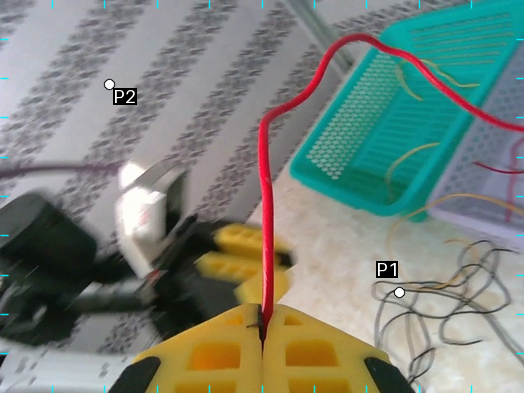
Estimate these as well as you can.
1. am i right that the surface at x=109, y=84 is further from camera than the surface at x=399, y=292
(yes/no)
Yes.
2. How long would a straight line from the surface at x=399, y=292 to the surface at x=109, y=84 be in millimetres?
637 mm.
